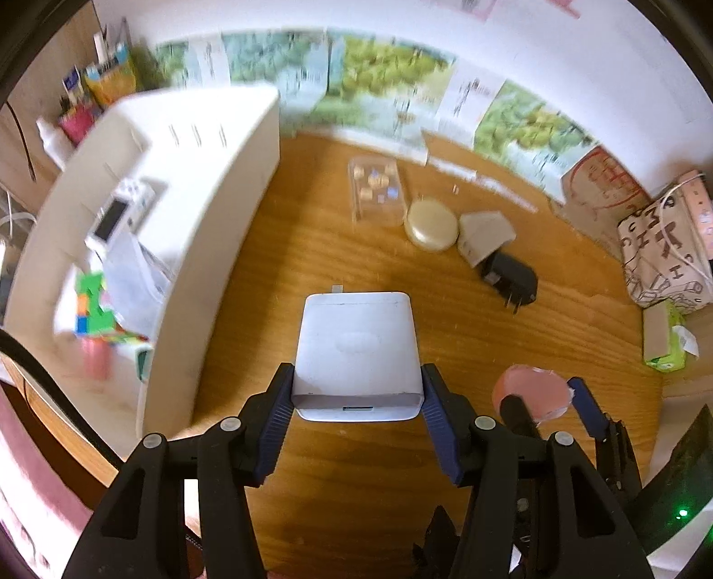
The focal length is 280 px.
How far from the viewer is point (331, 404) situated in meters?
0.098

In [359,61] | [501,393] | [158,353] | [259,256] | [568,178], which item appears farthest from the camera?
[568,178]

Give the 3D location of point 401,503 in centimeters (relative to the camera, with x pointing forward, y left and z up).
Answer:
(18.6, -3.9, -18.4)

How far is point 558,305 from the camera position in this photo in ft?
0.850

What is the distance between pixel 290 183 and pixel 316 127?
92mm

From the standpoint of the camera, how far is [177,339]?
14.8cm

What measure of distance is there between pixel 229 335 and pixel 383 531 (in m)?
0.220

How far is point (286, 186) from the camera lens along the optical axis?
0.260 m

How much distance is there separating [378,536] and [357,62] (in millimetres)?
508

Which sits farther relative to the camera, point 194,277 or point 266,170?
point 266,170

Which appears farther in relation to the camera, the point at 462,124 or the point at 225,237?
the point at 462,124

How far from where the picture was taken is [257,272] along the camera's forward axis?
9.12 inches

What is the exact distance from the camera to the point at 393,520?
0.180 meters

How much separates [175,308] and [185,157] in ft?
0.753

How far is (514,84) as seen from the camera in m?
0.223

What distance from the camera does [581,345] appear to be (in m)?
0.249

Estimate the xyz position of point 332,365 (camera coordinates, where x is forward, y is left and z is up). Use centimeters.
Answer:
(10.2, 0.9, -2.9)

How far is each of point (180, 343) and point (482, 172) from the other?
355 mm

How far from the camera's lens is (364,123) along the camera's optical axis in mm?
299

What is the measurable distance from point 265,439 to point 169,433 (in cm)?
13.8

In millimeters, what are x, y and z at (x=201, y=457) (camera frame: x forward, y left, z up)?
(56, 41, -44)

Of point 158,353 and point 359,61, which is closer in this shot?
point 158,353

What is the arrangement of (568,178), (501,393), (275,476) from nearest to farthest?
(501,393) < (275,476) < (568,178)
